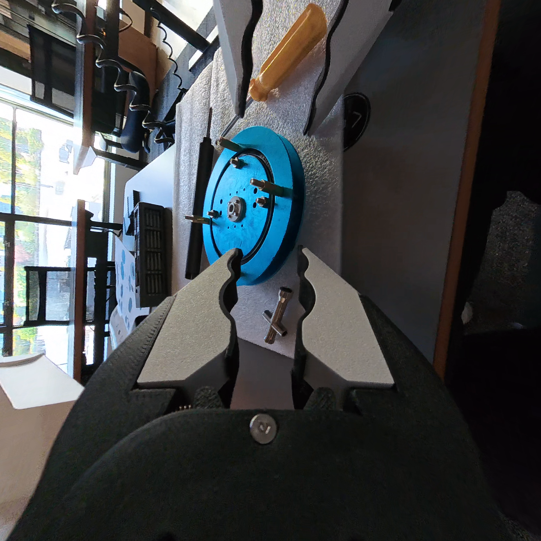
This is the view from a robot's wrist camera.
Checking: how far is the blue disc at (258, 204) from my camera right now?
0.156 meters
is the camera less than 0.2 meters away from the grey foam sheet at (319, 181)
yes
Tell me the distance from the viewpoint to point (357, 387).
0.062 meters
